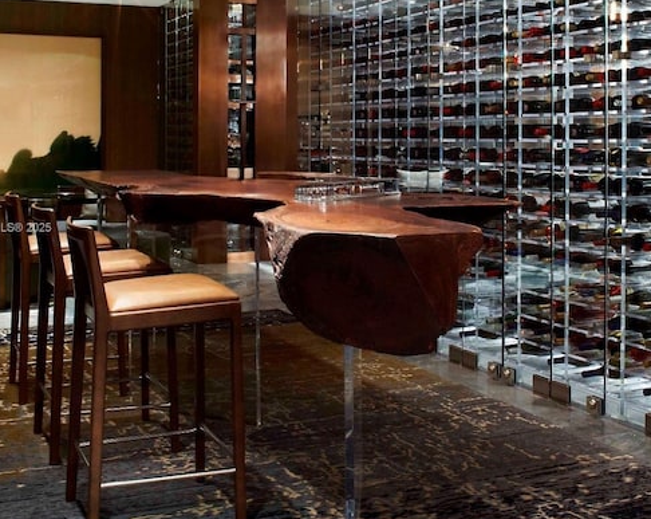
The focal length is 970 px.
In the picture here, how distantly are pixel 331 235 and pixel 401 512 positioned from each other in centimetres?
133

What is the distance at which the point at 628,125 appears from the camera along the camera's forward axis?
4360 millimetres

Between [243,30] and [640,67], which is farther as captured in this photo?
[243,30]

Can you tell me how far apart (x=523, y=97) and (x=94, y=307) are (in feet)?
9.64

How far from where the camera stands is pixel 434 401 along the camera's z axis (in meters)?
4.72

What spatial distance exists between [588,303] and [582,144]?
76 centimetres

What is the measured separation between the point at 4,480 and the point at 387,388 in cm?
205

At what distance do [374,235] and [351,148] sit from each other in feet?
15.5

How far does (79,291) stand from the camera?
317 cm

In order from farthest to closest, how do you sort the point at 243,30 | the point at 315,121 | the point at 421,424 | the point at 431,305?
the point at 243,30
the point at 315,121
the point at 421,424
the point at 431,305

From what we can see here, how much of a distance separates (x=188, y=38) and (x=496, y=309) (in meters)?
6.18

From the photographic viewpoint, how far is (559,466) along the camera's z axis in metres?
3.79

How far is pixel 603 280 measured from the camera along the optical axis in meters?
4.55

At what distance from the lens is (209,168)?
10223 mm

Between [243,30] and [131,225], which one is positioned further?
[243,30]

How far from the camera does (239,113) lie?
407 inches

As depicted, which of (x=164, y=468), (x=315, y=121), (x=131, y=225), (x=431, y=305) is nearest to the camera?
(x=431, y=305)

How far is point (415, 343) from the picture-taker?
2269 mm

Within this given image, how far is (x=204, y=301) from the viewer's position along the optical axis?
10.00 feet

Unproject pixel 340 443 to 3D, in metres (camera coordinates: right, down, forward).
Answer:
(0.06, 0.75, 4.00)

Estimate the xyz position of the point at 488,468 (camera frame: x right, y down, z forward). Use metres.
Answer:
(0.62, 0.79, 3.73)

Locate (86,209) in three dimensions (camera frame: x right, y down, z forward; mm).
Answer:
(-2578, -534, 10427)

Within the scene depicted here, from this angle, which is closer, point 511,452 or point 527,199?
point 511,452
